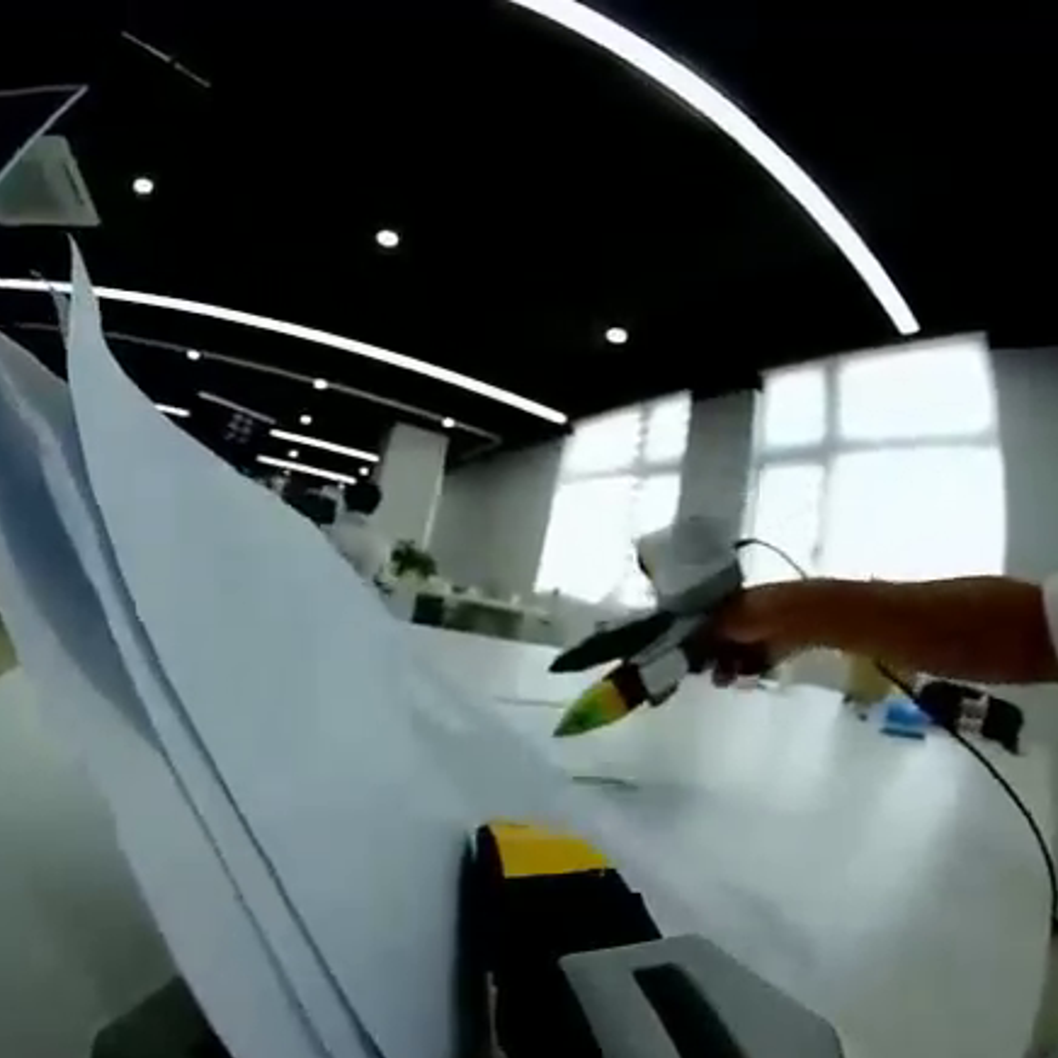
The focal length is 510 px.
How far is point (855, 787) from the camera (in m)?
0.39
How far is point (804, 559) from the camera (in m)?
2.44
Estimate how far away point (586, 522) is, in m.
4.57
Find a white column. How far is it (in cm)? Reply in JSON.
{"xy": [411, 471], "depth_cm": 613.0}
